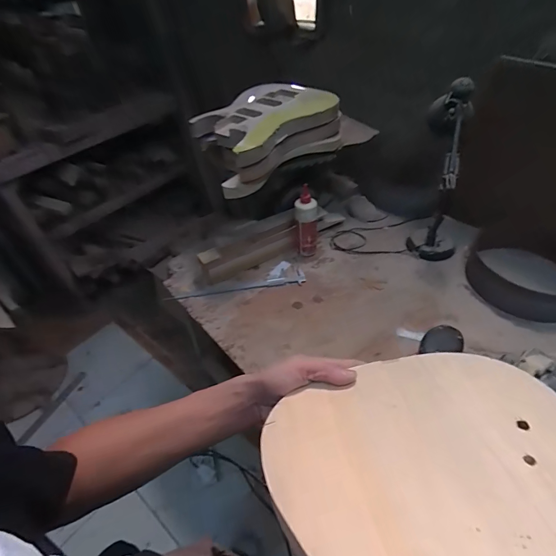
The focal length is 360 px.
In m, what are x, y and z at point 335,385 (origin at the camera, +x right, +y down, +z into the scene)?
(0.065, 0.121, 0.400)

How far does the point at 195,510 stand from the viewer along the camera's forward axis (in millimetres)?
1230

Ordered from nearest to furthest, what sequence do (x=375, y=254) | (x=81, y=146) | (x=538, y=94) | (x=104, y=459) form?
(x=104, y=459) → (x=538, y=94) → (x=375, y=254) → (x=81, y=146)

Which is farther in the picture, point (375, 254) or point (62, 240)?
point (62, 240)

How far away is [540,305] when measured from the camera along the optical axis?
899 millimetres

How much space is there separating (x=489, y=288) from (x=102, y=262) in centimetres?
168.4

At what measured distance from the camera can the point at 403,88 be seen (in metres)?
1.331

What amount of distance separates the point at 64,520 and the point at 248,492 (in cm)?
104.4

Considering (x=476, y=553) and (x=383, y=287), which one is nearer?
(x=476, y=553)

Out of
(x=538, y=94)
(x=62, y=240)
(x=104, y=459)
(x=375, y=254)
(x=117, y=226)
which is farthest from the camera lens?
(x=117, y=226)

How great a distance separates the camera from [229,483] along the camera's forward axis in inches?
50.90

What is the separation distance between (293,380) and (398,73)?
4.278 ft

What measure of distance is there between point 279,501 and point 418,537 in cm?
10.9

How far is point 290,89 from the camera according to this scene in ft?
3.568

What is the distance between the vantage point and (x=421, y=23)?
3.699ft

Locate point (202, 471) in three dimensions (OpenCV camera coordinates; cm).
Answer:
(-28.0, 71.3, 131.6)

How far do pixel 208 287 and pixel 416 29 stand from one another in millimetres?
1055

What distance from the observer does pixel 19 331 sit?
181.6 centimetres

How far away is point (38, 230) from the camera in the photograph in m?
1.547

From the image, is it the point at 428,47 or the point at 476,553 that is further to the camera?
the point at 428,47

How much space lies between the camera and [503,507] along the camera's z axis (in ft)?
0.905

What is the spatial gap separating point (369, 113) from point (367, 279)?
0.751m

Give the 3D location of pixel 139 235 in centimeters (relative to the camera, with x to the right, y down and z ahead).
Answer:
(-75.0, -22.9, 193.5)
